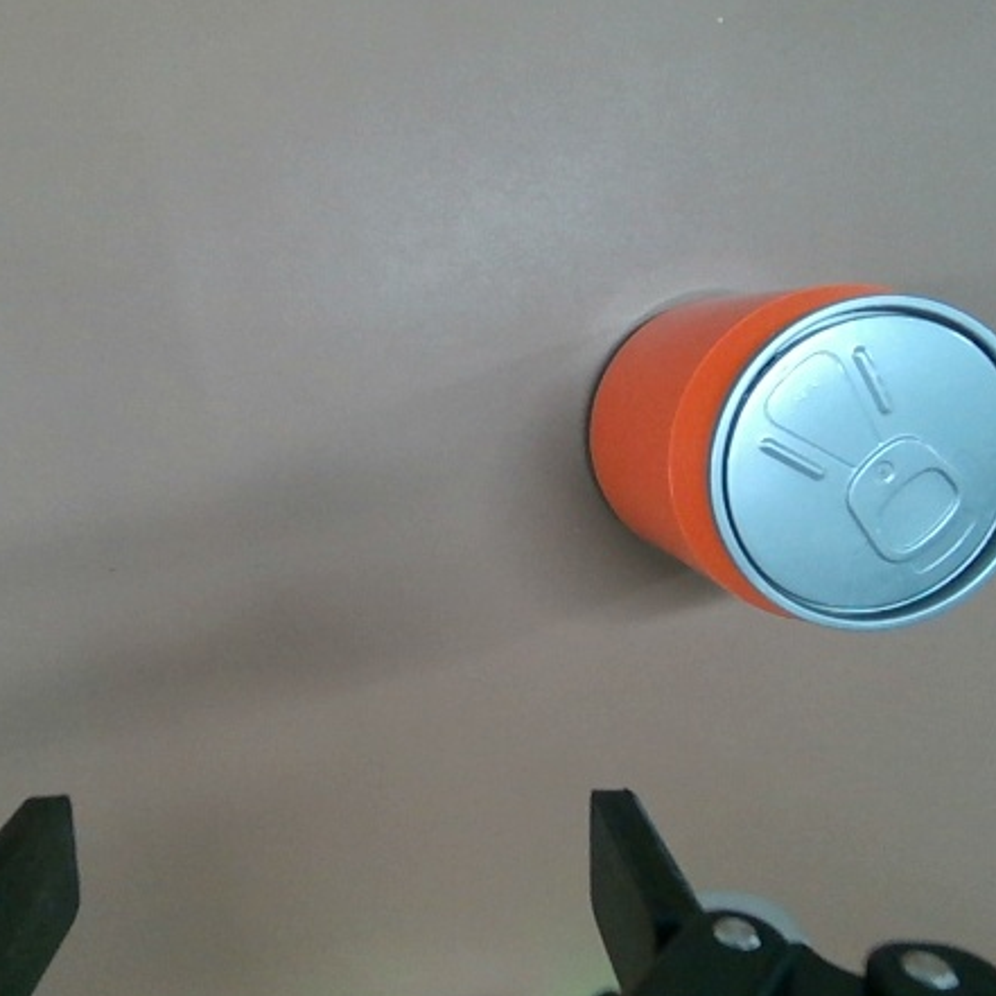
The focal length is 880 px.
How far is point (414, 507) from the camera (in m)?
0.628
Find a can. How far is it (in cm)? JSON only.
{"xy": [830, 448], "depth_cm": 42.6}
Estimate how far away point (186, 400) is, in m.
0.612
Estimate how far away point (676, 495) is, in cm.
46.2
